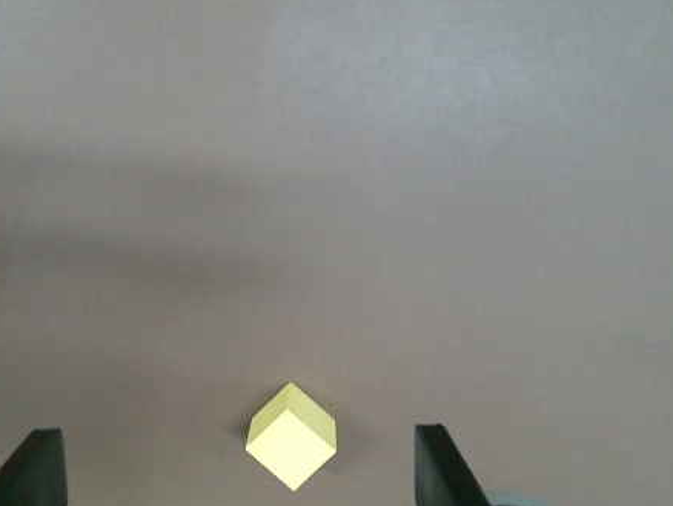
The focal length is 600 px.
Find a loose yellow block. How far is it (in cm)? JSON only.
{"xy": [292, 436], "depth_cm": 55.7}
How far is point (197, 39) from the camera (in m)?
0.55
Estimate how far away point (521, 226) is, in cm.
56.4
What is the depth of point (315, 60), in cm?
54.7
